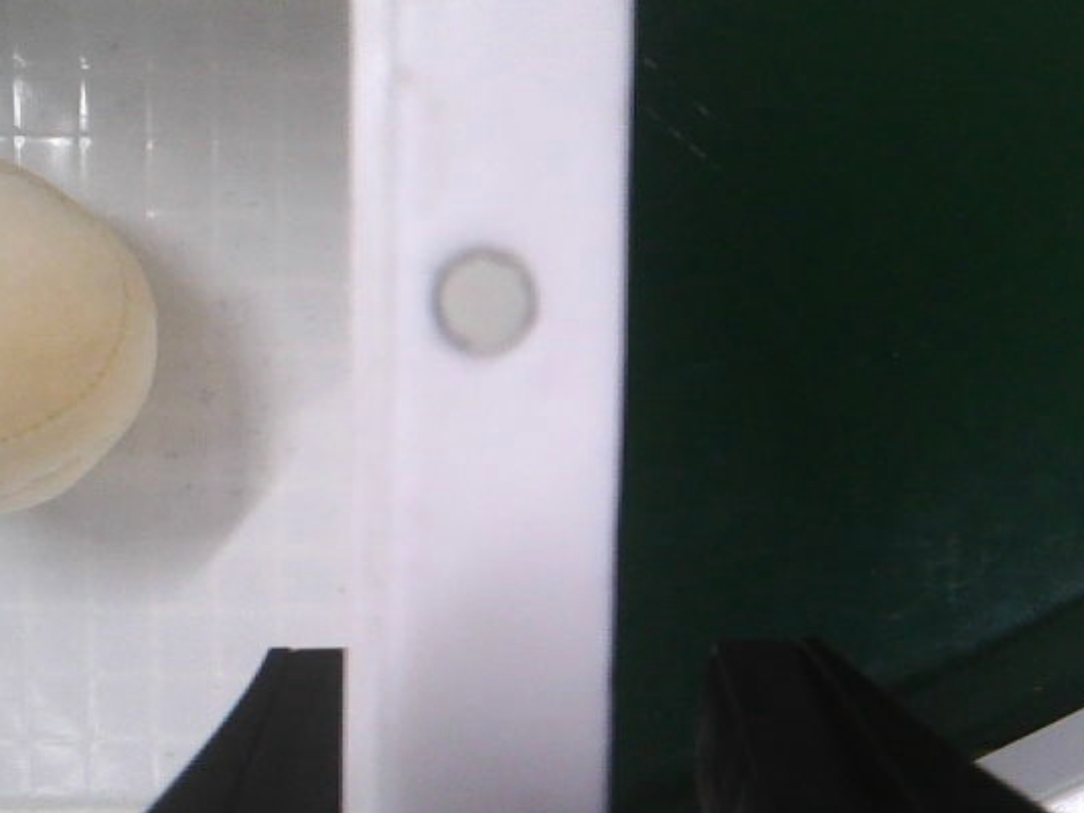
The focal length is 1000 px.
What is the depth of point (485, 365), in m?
0.06
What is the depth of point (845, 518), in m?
0.28
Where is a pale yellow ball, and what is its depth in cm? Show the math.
Pixel: (9, 339)
Endpoints: (28, 173), (28, 507)
Size in the image = 507 − 173 = 334 px
Real size ≈ 7.7 cm
Depth = focal length × real size / size in the image = 1000 × 7.7 / 334 = 23.1 cm
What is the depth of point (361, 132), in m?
0.06
